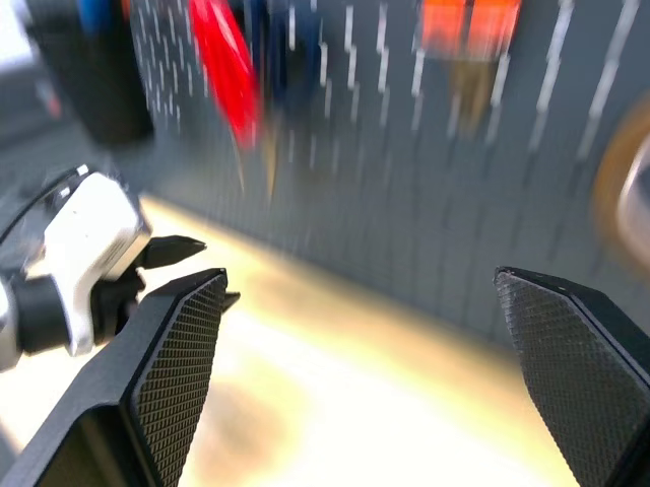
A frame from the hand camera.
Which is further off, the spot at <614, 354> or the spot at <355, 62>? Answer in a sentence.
It would be the spot at <355, 62>.

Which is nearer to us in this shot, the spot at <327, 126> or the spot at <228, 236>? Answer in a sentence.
The spot at <327, 126> is closer to the camera.

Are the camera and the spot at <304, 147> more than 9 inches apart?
yes

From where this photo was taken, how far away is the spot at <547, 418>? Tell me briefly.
Close to 3.2 inches.

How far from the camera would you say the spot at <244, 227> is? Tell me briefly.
Roughly 19.3 inches.

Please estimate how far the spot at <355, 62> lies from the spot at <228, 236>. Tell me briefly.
Around 13.1 inches.

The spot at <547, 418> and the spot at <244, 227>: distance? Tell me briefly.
17.1 inches or so.

